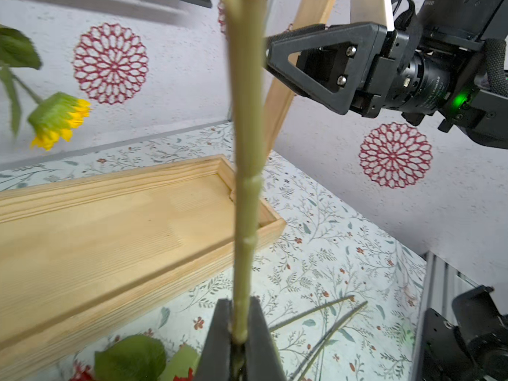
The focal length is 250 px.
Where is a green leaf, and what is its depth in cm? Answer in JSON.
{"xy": [132, 364], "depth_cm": 28.6}
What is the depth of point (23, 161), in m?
0.506
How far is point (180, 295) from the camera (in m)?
0.377
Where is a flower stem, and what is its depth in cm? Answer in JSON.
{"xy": [305, 314], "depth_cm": 41.4}
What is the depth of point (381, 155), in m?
0.690
